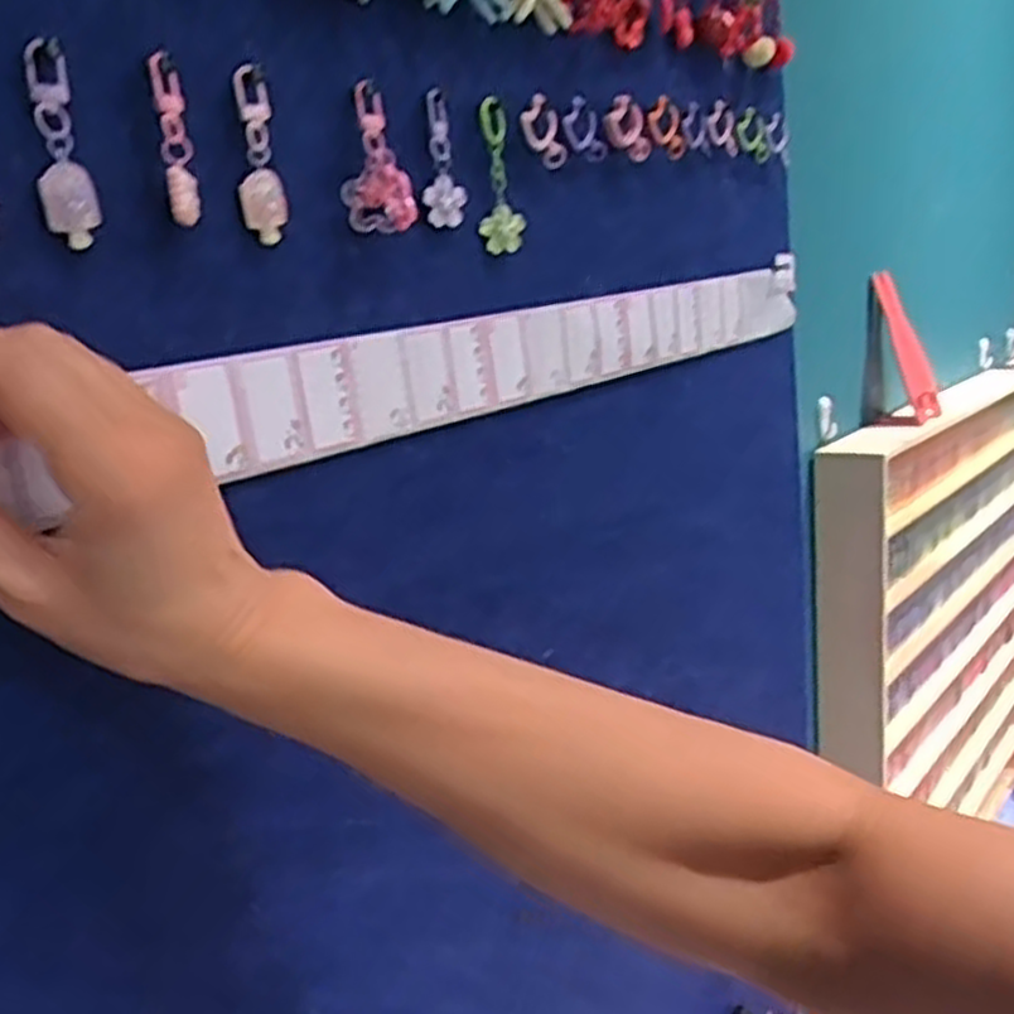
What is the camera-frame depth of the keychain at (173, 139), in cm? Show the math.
Edge pixels: (160, 50), (189, 228)
Physical size across the line of sight ≈ 6.8 cm
Size in pixels = √((189 − 160)² + (228 − 50)²) = 180 px
Focal length ≈ 960 px
Distance = focal length × physical size ÷ size in pixels = 960 × 6.8 ÷ 180 = 36.3 cm
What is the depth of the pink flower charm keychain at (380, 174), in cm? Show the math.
Edge pixels: (356, 84), (403, 232)
Physical size across the line of sight ≈ 7.0 cm
Size in pixels = √((403 − 356)² + (232 − 84)²) = 155 px
Distance = focal length × physical size ÷ size in pixels = 960 × 7.0 ÷ 155 = 43.4 cm
